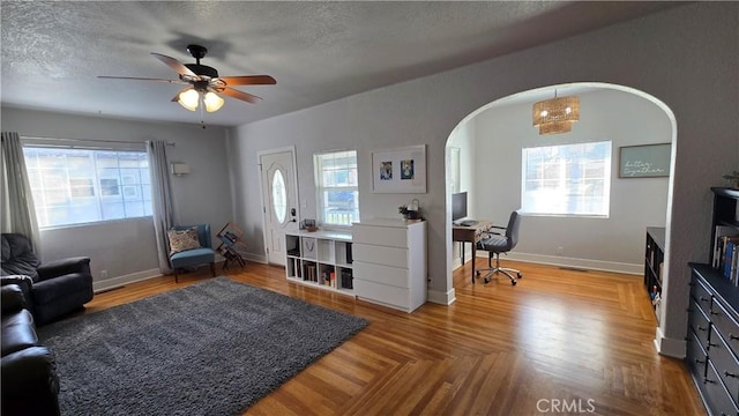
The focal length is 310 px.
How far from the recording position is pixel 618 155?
169 inches

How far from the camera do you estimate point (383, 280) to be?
11.4 ft

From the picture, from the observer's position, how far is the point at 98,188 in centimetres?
457

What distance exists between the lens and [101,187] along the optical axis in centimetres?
459

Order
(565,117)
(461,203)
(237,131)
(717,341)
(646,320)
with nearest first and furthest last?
(717,341) → (646,320) → (565,117) → (461,203) → (237,131)

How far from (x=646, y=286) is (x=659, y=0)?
3227 millimetres

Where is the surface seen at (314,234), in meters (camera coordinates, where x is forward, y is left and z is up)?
(4.33, 0.78, -0.37)

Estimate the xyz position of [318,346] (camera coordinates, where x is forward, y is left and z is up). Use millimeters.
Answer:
(2713, 456, -1224)

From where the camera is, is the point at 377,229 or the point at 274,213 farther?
the point at 274,213

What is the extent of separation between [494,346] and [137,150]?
18.7 feet

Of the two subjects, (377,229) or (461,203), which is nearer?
(377,229)

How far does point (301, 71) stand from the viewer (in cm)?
302

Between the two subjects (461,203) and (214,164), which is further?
(214,164)

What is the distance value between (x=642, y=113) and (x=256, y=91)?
5.02 metres

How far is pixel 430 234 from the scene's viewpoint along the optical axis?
3.56 meters

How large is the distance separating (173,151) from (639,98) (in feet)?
23.2

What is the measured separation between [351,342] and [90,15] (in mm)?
2998

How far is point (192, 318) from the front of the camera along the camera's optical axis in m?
3.38

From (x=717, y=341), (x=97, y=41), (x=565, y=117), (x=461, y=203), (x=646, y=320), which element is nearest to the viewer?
(x=717, y=341)

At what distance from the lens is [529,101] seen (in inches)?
185

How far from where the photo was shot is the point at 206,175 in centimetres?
571

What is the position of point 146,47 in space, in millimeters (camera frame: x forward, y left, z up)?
(2357, 1722, 1232)

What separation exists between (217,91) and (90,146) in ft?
11.0
